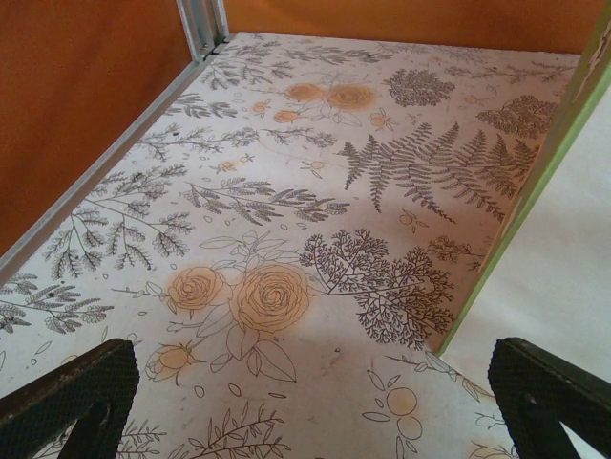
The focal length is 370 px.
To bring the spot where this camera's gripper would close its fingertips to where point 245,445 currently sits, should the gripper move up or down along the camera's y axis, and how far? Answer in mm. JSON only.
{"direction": "down", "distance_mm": 53}

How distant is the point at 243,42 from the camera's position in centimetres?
39.3

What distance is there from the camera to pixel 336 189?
9.39 inches

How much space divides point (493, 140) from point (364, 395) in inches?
7.96

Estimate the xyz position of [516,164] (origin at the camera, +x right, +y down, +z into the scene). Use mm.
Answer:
(140, -42, 245)

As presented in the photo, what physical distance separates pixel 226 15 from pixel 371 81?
23.4 cm

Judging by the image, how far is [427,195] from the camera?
0.231 meters

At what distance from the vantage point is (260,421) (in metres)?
0.152

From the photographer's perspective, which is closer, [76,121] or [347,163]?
[347,163]

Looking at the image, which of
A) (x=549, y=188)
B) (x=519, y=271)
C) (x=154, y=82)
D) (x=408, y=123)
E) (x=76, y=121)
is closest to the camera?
(x=549, y=188)

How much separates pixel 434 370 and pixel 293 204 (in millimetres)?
123

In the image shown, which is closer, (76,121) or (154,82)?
(76,121)

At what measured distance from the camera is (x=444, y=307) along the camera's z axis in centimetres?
18.0

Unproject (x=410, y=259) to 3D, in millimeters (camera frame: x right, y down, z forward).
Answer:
(56, 17, 200)

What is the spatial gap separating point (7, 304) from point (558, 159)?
249mm

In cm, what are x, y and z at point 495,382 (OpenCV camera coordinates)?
(4.8, 3.9, 9.3)

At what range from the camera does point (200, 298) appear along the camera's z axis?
0.192m

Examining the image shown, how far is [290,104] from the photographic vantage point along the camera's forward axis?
12.13 inches

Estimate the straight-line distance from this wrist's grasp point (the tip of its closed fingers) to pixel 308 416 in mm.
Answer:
72

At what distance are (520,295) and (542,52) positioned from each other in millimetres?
335

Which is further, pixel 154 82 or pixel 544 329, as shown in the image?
pixel 154 82

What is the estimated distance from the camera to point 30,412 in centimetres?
6.2

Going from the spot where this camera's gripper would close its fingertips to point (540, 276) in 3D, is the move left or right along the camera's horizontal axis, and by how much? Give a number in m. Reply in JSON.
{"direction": "right", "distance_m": 0.063}

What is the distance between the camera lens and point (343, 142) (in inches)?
10.67

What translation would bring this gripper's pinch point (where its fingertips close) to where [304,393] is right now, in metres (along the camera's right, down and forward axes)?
(-0.003, 0.037, 0.063)

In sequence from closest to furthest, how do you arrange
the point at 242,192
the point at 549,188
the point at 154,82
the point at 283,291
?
the point at 549,188 → the point at 283,291 → the point at 242,192 → the point at 154,82

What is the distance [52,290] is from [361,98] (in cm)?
25.6
